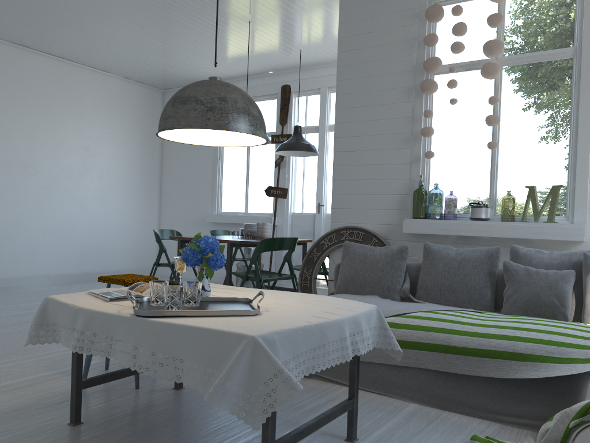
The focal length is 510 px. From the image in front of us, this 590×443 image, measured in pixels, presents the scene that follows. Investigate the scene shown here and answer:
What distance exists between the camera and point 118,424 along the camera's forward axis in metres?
2.83

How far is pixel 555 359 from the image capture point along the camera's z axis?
2.93 m

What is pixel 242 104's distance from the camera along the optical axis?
2.58 metres

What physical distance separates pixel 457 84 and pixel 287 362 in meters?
3.41

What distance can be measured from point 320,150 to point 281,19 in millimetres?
2313

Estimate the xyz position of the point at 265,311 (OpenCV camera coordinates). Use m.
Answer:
(-0.15, 0.39, 2.50)

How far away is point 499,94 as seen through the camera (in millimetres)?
4513

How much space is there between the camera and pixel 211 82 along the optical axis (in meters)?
2.61

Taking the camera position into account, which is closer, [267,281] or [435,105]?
[435,105]

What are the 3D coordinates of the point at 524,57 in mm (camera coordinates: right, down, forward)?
(1976, -1485, 4396)

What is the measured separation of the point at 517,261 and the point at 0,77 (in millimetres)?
7508

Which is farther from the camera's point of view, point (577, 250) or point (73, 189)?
point (73, 189)

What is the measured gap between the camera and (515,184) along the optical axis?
4445 mm

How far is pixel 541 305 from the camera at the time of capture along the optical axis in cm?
358

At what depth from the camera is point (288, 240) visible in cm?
537

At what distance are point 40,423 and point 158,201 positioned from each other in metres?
7.67

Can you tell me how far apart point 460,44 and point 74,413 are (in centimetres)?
415

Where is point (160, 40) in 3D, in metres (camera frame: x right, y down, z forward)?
(-1.93, -2.72, 7.32)

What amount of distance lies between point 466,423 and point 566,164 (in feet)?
7.90

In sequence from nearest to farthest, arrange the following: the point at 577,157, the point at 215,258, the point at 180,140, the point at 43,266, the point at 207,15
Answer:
the point at 215,258 → the point at 180,140 → the point at 577,157 → the point at 207,15 → the point at 43,266

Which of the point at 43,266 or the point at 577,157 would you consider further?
the point at 43,266

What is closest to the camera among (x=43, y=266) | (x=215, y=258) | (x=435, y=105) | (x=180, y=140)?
(x=215, y=258)

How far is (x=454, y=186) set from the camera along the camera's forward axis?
186 inches
